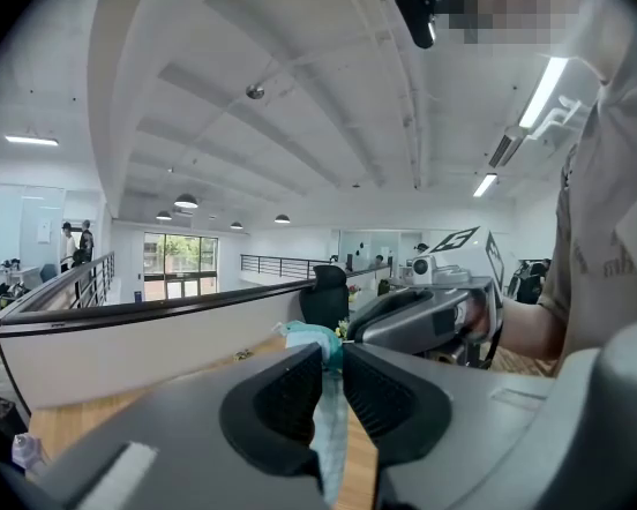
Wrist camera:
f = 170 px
Question: The spot at pixel [212, 329]: more than 3.3 ft from the lens or not? Write 1 for yes and 0 for no.
Answer: 0

Question: i need the depth for the spot at pixel [427, 119]
(in feet)
Answer: 6.7

Question: Could you check if the spot at pixel [380, 235] is closer to the camera than 10 ft? Write 1 for yes and 0 for no.
Answer: 0

Question: depth of the spot at pixel [294, 249] relative to the spot at pixel [446, 143], how much more
(in feet)
Answer: 12.2

